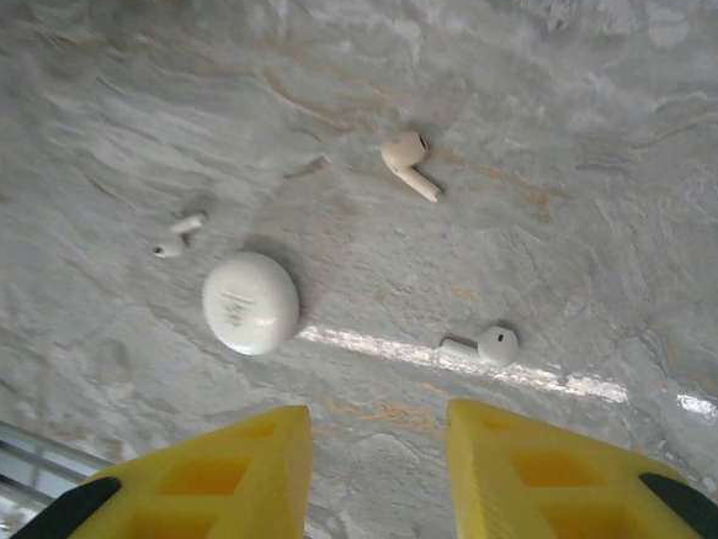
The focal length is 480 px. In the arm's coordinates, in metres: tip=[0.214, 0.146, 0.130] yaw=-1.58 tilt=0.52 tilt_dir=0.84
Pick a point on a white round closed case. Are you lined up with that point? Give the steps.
White round closed case: at (250, 302)
Going straight down, the gripper lands at: (487, 296)
Offset right in the image ≈ -0.104 m
Offset up in the image ≈ -0.007 m
Image right, in the arm's axes = (cos(yaw), sin(yaw)) = (cos(-1.58), sin(-1.58)) = (-0.009, -1.000)
Image up, in the arm's axes = (-sin(yaw), cos(yaw)) = (1.000, -0.009)
Move = offset right × image right + offset up × image up = -0.104 × (-0.009, -1.000) + (-0.007) × (1.000, -0.009) = (-0.006, 0.104) m
New position = tip + move = (0.214, 0.146) + (-0.006, 0.104) = (0.208, 0.250) m
Distance to move = √((-0.006)² + 0.104²) = 0.104 m
Lined up (within 0.02 m)? 0.104 ≥ 0.02, so no
